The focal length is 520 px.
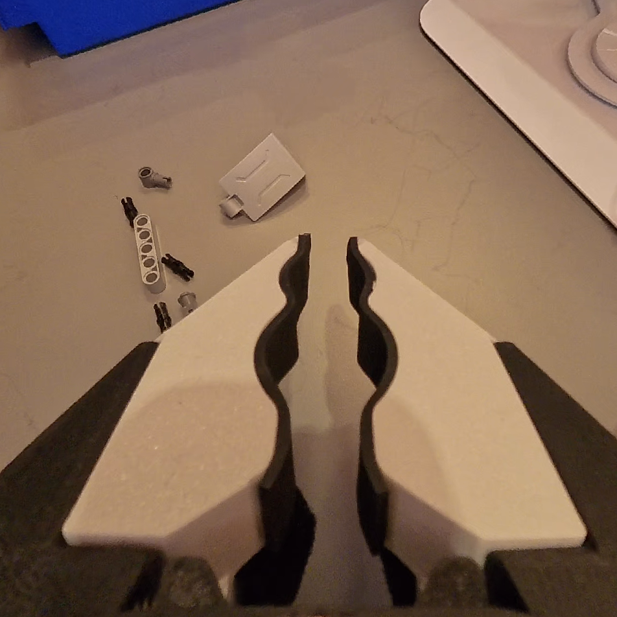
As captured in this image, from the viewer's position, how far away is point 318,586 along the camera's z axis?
0.167 metres

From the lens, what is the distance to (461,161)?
24.7cm

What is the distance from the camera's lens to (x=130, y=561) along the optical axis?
2.45 inches

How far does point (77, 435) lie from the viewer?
7.8 cm

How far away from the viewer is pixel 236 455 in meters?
0.074

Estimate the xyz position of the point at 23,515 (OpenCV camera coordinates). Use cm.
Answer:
(-3.5, 2.6, 6.8)

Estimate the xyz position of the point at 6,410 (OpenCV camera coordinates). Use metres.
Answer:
(-0.116, 0.039, 0.208)

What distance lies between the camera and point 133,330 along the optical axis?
0.220 metres

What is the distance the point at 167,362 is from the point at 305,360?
117 mm

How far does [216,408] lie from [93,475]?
1.9 centimetres

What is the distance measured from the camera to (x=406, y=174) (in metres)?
0.247

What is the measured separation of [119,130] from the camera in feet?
0.924

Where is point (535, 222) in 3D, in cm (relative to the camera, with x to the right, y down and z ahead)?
(10.1, -3.8, 22.6)

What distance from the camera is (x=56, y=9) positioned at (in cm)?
29.3

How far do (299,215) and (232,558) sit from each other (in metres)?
0.185
